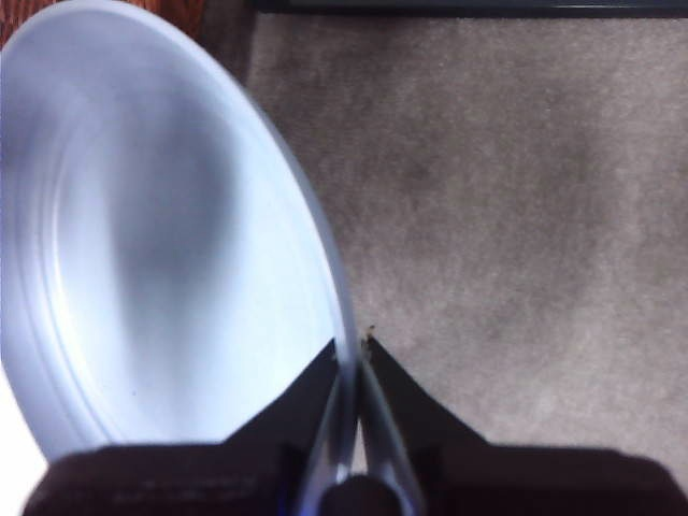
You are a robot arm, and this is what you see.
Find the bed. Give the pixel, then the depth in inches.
I don't see any bed in this image.
quick q: the spot at x=510, y=401 under 4 inches from the cam?
Nope
At which pixel can you see the plate, and how far away, in inches?
x=161, y=238, 7.7 inches
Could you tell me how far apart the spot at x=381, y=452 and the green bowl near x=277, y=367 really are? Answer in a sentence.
No green bowl in view, so I can't say.
How far do you reckon the spot at x=532, y=137 is from the spot at x=540, y=147? Tell me briefly.
Around 0.2 inches, point to point.
